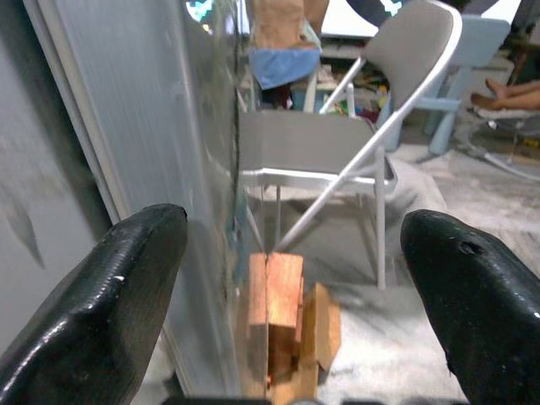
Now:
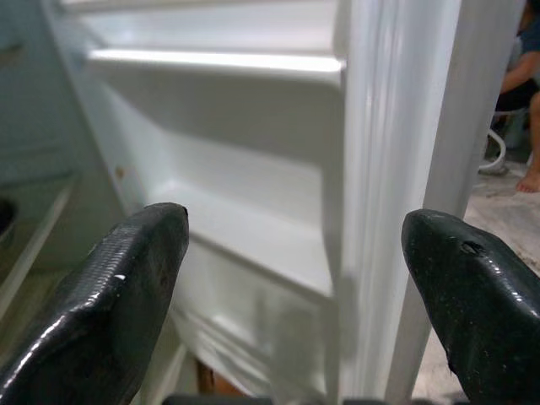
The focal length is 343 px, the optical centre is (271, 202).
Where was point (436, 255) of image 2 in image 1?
on the gripper
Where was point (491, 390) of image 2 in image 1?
on the gripper
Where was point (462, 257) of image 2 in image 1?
on the gripper
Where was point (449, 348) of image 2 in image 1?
on the gripper
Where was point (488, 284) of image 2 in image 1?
on the gripper
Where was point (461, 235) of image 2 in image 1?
on the gripper
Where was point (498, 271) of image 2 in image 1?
on the gripper
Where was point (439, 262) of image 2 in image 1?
on the gripper
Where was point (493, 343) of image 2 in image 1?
on the gripper
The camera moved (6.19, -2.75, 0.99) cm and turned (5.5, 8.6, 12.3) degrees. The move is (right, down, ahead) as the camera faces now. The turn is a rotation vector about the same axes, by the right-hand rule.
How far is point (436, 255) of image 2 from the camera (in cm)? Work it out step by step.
Match in image 1: it moves with the camera, so can't triangulate
Depth by eye: about 8.4 cm
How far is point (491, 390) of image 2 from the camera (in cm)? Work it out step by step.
Match in image 1: it moves with the camera, so can't triangulate
Depth by eye: about 6.5 cm
